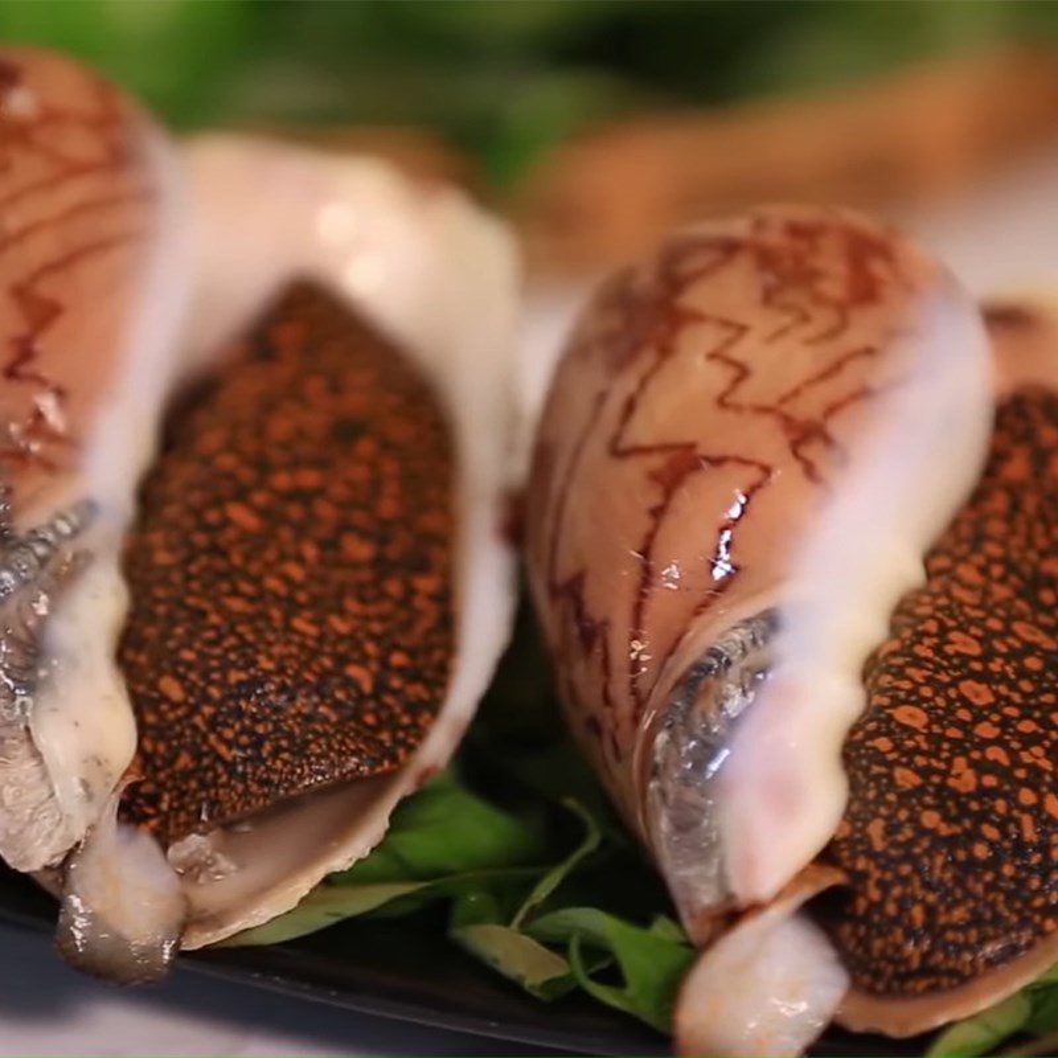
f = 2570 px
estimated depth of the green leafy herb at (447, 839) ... 33.2 cm
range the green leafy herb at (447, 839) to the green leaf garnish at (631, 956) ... 3.3 cm
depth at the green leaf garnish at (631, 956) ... 31.1 cm
